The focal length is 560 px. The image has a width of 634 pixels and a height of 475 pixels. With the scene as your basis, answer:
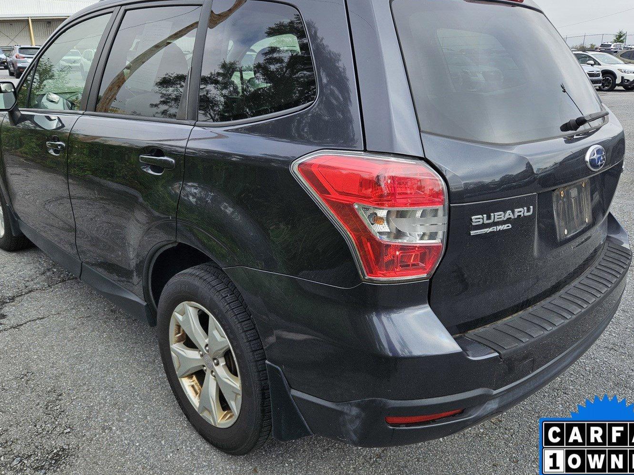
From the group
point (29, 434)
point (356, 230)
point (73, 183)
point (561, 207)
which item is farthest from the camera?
point (73, 183)

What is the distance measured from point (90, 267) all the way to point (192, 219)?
1205mm

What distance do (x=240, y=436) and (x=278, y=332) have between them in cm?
55

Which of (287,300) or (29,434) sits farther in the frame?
(29,434)

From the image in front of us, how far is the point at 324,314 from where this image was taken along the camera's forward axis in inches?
67.9

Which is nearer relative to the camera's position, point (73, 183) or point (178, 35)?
point (178, 35)

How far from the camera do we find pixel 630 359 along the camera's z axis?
9.83 ft

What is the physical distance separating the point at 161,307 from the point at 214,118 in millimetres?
853

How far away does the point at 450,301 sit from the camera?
1.73 m

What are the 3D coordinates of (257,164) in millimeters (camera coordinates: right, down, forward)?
(-199, -243, 1855)

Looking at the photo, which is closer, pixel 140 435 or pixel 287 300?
pixel 287 300

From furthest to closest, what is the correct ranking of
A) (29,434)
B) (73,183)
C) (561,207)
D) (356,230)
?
(73,183)
(29,434)
(561,207)
(356,230)

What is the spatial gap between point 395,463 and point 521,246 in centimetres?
105

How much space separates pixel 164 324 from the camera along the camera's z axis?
242 cm

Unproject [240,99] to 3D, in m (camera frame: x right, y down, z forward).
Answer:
(-0.28, -0.51, 2.05)

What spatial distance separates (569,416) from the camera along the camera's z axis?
8.40ft

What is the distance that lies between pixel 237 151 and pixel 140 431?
4.43 feet

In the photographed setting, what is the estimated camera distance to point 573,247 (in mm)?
2184

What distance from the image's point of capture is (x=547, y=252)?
6.57 feet

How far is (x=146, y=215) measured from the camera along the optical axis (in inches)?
94.1

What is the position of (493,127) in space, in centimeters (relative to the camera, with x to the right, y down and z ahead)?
(58, -36, 184)

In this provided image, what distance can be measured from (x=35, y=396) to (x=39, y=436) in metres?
0.33

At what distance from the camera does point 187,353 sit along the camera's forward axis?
2330mm
